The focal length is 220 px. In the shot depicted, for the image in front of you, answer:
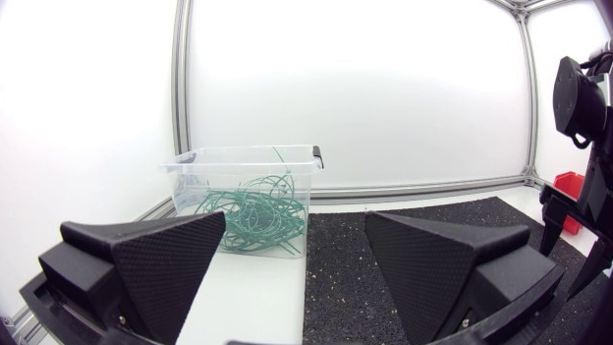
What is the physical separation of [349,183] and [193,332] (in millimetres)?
543

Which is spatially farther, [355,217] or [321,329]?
[355,217]

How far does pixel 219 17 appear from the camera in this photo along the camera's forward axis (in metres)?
0.51

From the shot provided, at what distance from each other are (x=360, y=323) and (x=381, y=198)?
43.1 centimetres

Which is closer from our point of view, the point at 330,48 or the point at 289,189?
the point at 289,189

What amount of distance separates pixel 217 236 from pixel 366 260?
0.30 meters

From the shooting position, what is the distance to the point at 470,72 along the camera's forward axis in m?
0.54

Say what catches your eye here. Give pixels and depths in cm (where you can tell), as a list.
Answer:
- bin (185,168): 31.3 cm
- red box (569,184)

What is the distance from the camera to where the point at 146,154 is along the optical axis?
0.44m

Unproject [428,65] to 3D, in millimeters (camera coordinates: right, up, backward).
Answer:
(376, 315, -545)

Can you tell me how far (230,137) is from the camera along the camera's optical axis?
60.9 centimetres

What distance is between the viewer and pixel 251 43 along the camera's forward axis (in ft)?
1.77

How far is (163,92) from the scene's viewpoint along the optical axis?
49.3 centimetres

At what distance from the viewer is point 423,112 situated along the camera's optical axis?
1.915 feet

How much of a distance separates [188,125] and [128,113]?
22.8 centimetres

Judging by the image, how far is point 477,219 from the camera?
0.41 metres

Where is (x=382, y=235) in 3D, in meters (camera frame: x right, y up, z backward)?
(0.037, -0.031, -0.101)
